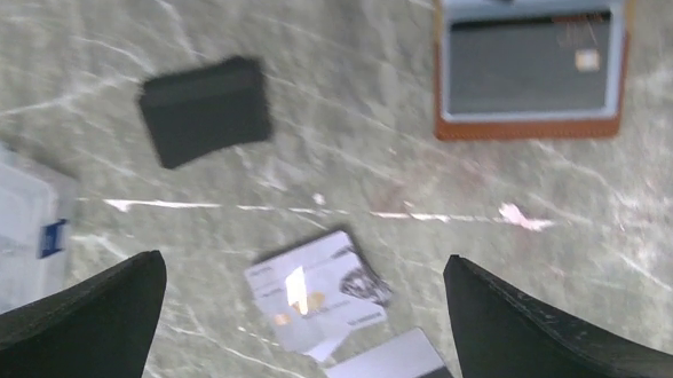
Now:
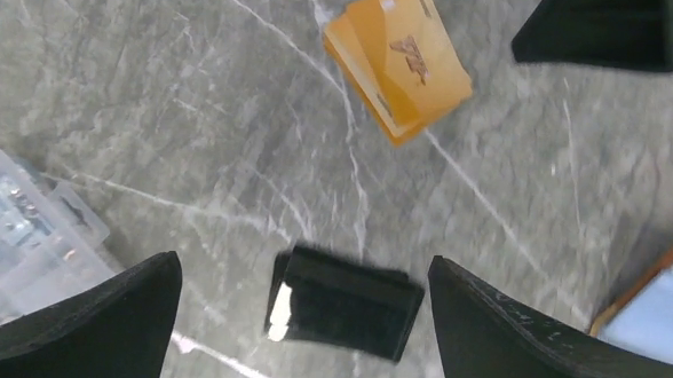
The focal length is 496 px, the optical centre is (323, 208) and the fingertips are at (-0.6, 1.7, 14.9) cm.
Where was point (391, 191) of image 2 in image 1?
out of view
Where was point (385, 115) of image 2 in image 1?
out of view
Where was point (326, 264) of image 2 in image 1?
[176, 83]
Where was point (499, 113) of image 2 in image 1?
out of view
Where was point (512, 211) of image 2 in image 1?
out of view
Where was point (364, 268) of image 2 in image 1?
[205, 71]
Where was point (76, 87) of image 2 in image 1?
out of view
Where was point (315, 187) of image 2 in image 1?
[130, 24]
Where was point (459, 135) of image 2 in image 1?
out of view
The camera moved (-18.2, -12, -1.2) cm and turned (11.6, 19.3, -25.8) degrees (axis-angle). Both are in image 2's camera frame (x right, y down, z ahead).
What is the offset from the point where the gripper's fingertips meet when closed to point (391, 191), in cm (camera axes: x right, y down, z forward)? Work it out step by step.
Match in image 1: out of view, so can't triangulate
Depth by eye: about 32.8 cm
Right of the camera = (x - centre x) * depth / focal length = (391 - 323) * 32.8 / 496 = 4.5 cm
Down from the camera = (y - centre y) * depth / focal length = (191 - 208) * 32.8 / 496 = -1.1 cm
Offset = (right, down, depth) - fingertips = (4.5, -1.1, 32.8) - (-0.6, 1.7, 14.9) = (5.1, -2.8, 17.9) cm
Between the fingers? no
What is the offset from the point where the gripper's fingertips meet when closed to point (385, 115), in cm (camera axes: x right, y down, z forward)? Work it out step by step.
Match in image 1: out of view, so can't triangulate
Depth by eye: about 32.1 cm
Right of the camera = (x - centre x) * depth / focal length = (385 - 323) * 32.1 / 496 = 4.0 cm
Down from the camera = (y - centre y) * depth / focal length = (115 - 208) * 32.1 / 496 = -6.0 cm
Offset = (right, down, depth) - fingertips = (4.0, -6.0, 32.1) - (-0.6, 1.7, 14.9) = (4.6, -7.7, 17.2) cm
Between the fingers? no
